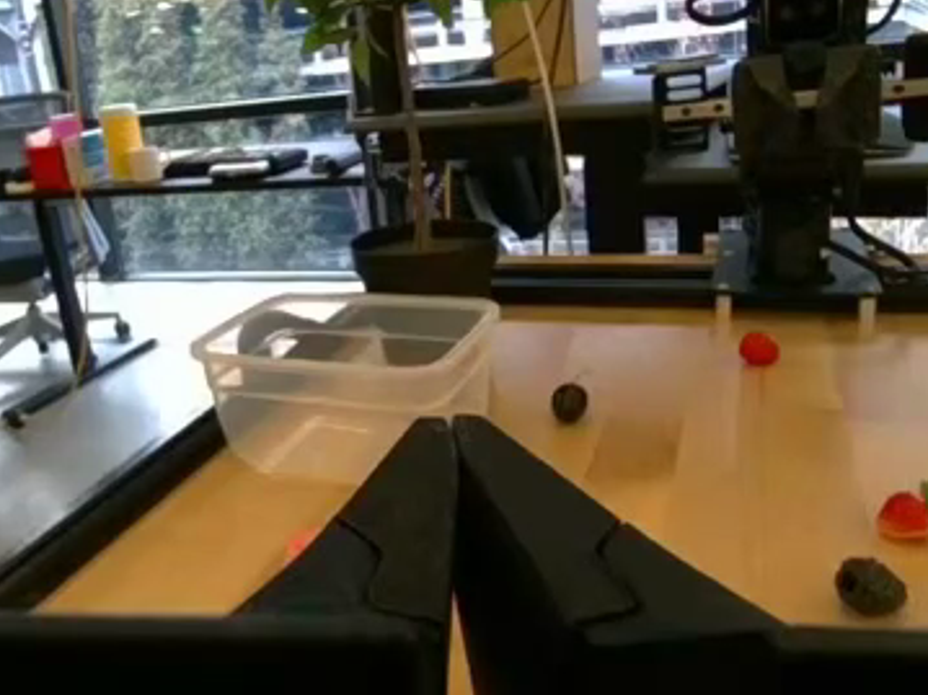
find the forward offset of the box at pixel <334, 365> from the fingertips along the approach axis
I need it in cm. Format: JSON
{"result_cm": 31.9}

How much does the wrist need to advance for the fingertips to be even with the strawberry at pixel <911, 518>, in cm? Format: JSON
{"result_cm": 24.6}

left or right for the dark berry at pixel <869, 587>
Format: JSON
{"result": "right"}

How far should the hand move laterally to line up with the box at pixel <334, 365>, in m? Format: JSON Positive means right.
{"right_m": -0.033}

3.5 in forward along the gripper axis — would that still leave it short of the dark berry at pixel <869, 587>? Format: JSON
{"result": true}

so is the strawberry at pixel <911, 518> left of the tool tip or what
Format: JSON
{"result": false}

